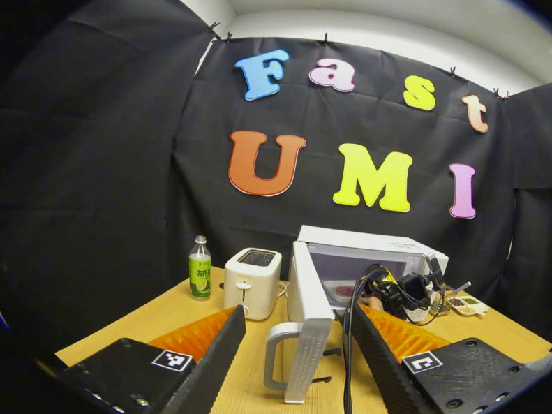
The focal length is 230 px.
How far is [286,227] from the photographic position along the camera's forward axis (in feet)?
2.78

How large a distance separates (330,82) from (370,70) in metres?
0.23

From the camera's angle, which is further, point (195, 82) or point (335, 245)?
point (195, 82)

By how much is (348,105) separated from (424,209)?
60.3cm

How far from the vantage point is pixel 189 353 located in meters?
0.08

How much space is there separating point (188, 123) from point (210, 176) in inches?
11.59

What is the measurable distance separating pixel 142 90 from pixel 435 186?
4.156 ft

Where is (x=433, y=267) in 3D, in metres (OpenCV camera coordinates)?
(0.329, 0.146, 0.371)

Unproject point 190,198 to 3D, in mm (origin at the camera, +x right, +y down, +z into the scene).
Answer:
(-350, -39, 866)

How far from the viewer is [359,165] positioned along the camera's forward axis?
83.8 cm

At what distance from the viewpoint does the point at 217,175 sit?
86.2 cm

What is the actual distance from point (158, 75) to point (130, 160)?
407 millimetres

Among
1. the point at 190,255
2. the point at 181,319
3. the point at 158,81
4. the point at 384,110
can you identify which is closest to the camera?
the point at 181,319

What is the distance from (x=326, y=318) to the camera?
17.1cm

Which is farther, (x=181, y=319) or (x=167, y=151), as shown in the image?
(x=167, y=151)

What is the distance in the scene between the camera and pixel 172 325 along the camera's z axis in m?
0.40

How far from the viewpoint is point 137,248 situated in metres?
0.73

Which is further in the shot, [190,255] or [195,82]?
[195,82]

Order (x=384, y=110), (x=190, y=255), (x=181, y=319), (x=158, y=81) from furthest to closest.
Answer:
1. (x=384, y=110)
2. (x=158, y=81)
3. (x=190, y=255)
4. (x=181, y=319)

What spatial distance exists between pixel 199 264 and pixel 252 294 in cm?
16.3

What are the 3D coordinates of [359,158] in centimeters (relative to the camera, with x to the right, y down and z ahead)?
(33.5, -22.4, 83.8)

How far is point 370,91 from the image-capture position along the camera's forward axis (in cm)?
82.0

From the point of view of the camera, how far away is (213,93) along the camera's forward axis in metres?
0.86
